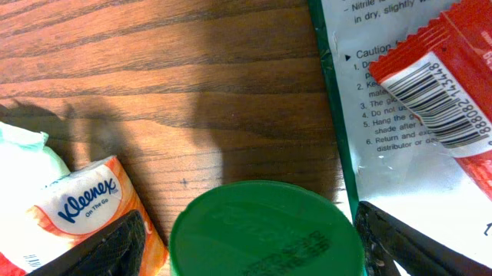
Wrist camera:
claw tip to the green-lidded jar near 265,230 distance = 0.019 metres
